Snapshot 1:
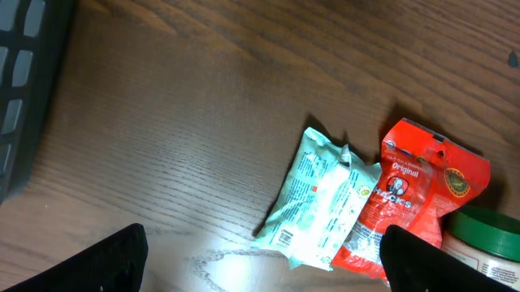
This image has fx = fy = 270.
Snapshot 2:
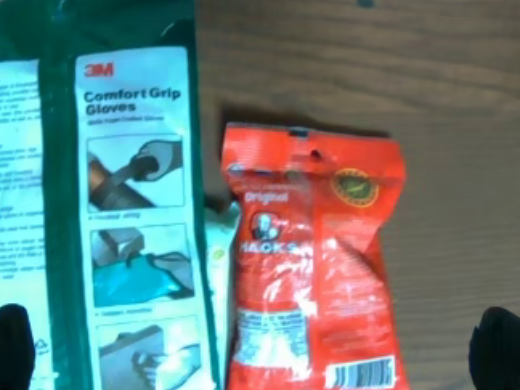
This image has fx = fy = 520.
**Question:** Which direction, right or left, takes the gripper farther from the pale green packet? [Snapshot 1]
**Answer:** left

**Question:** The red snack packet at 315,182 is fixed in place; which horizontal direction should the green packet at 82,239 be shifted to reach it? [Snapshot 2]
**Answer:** right

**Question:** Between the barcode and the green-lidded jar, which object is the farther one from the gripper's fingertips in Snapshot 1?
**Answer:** green-lidded jar

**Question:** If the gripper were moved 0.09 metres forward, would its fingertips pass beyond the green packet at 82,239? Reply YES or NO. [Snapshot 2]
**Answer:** NO

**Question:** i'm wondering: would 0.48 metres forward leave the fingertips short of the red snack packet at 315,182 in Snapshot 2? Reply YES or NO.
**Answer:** NO

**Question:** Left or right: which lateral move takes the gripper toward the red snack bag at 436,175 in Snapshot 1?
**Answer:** right

